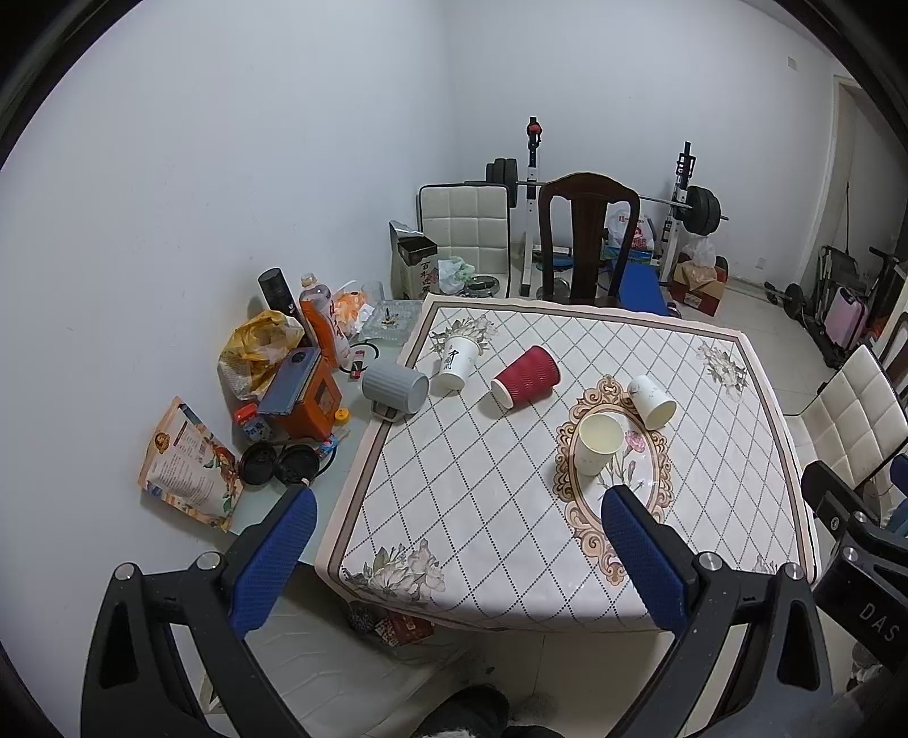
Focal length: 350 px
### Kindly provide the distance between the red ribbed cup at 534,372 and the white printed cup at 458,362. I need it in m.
0.143m

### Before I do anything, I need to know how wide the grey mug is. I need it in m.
0.121m

